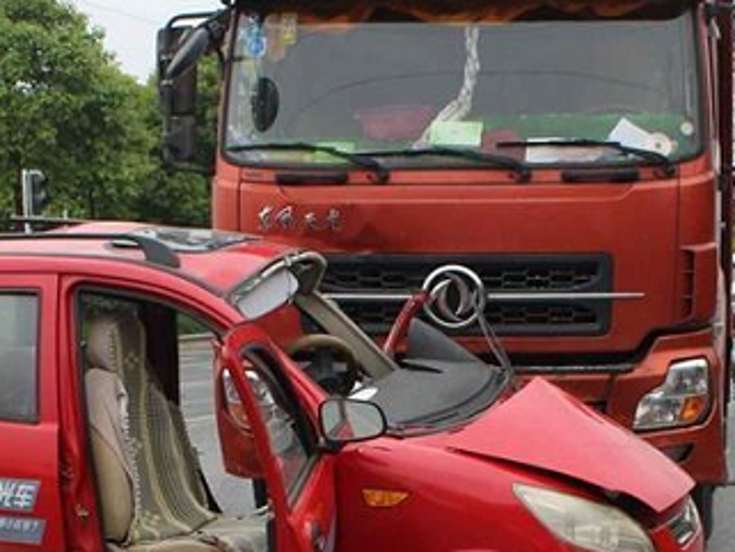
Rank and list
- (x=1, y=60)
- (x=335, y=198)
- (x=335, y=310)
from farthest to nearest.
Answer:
1. (x=1, y=60)
2. (x=335, y=198)
3. (x=335, y=310)

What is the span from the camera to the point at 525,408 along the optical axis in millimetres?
6099

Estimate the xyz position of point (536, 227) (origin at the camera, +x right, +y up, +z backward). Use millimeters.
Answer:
(747, 211, -7742)

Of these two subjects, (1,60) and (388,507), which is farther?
(1,60)

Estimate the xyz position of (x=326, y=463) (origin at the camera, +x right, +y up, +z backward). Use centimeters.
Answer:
(-13, -59, -543)

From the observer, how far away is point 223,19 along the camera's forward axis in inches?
339

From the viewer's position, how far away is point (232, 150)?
8.27 metres

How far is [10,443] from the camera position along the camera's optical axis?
5.78m

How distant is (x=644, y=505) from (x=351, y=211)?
2653 millimetres

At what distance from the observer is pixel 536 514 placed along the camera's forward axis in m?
5.47

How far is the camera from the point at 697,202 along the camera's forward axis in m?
7.84

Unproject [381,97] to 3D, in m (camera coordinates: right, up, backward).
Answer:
(0.06, 0.83, -8.12)

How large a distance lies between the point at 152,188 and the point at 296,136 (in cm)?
3226

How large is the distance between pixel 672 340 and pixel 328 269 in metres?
1.58

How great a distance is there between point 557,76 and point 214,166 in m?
1.79

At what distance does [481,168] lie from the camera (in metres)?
7.83

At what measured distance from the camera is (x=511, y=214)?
305 inches

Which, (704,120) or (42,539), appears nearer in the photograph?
(42,539)

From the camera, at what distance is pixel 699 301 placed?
7.97 m

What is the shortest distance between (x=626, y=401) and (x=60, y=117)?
1132 inches

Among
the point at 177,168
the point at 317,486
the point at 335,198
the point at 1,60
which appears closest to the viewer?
the point at 317,486

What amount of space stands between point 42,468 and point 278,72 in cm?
307

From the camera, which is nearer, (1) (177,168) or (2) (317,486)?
(2) (317,486)
